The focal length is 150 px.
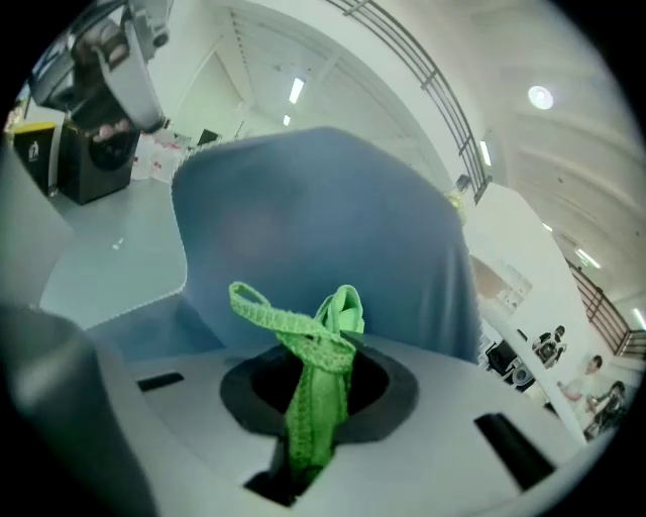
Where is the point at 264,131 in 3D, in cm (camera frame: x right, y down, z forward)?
(-206.0, -457.3, 447.5)

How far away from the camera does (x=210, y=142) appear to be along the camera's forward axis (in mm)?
2532

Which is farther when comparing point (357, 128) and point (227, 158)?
point (357, 128)

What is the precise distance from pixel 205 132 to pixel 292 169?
4.32 metres

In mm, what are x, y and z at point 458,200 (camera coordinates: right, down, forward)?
(307, -125, 261)

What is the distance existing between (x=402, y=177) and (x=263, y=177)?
0.18 m

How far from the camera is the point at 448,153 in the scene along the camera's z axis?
5.807 ft

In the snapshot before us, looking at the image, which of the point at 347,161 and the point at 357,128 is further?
the point at 357,128

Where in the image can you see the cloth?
(318, 394)

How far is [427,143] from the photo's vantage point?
68.67 inches

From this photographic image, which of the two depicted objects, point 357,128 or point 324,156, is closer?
point 324,156

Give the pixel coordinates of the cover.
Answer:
[323, 211]

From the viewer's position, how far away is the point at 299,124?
4.30 meters

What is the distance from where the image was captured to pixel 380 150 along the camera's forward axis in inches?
7.17

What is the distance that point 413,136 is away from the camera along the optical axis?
205.4 centimetres

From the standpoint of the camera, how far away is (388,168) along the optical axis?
17.8cm

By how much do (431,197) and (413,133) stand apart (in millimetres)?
3122

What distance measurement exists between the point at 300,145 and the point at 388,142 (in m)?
3.71

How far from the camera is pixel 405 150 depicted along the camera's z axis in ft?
8.72
